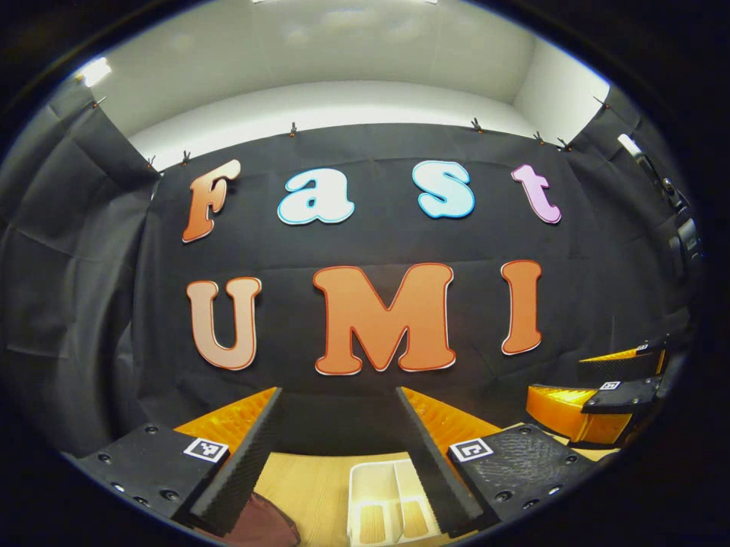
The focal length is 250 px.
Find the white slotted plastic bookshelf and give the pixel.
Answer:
(387,509)

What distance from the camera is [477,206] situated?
693 millimetres

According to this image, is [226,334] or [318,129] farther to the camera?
[318,129]

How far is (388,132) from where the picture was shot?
770 mm

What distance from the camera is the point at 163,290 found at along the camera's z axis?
2.142ft

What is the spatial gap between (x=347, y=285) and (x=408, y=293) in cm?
16.5

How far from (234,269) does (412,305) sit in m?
0.52

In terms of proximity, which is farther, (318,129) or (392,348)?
(318,129)

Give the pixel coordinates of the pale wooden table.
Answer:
(307,486)

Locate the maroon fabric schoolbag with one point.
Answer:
(265,528)

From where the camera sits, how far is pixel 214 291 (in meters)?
0.63

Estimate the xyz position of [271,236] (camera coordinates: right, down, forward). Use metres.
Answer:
(-0.267, -0.123, 0.658)

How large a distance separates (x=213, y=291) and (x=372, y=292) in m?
0.48

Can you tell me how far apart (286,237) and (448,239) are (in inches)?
18.49

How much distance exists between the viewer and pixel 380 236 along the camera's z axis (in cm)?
67.1

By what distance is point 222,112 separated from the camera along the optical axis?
77.3 cm

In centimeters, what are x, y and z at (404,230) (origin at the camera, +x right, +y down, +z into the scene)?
(11.3, -13.9, 67.9)

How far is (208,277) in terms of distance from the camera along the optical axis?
0.64 metres

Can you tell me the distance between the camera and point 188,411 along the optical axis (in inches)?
22.08
